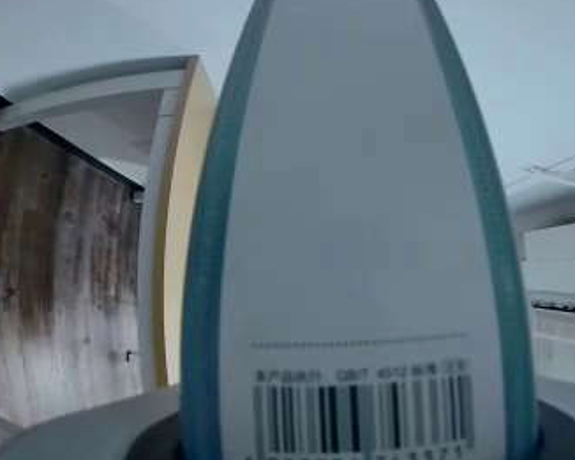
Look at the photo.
- Estimate the distance from the camera to the surface at (283, 103). (Unit: cm) Number only.
= 8.6
- Which one is deeper in the image, the surface at (371, 316) or the surface at (272, 127)?
= surface at (272, 127)
- Say the depth of the folder @ (348, 230). (Unit: cm) Number only.
= 6.7
- Estimate the true distance between the folder @ (348, 230) and the surface at (288, 32). (Unit: cm) Number only.
= 9.2
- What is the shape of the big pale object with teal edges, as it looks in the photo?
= It looks like a long, flat panel that gets narrower toward the top.
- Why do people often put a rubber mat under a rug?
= It helps keep the rug from slipping on the floor.
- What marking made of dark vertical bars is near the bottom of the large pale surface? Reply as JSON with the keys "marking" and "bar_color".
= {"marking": "barcode", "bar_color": "black"}
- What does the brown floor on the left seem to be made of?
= It seems to be made of wood or wood-look planks.
